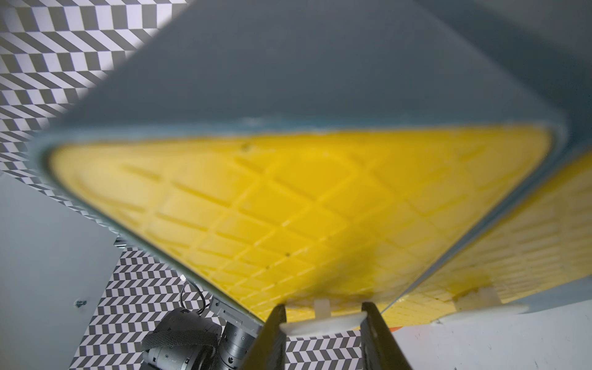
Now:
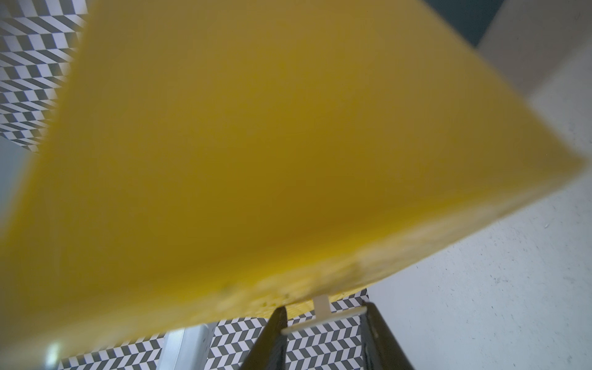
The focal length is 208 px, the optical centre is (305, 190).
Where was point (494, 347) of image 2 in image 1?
out of view
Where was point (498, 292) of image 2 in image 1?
out of view
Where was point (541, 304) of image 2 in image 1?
out of view
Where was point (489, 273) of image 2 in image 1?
out of view
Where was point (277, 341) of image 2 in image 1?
on the gripper
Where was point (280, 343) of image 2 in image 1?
on the gripper
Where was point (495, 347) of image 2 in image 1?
out of view
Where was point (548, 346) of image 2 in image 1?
out of view
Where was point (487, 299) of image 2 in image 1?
out of view
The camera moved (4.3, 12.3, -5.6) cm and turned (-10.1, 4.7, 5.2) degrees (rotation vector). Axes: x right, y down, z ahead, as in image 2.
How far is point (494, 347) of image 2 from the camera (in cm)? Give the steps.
Same point in image 1: out of view, so can't triangulate
Estimated depth ≈ 20.7 cm
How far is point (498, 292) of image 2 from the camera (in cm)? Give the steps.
Same point in image 1: out of view, so can't triangulate
Estimated depth ≈ 19.6 cm
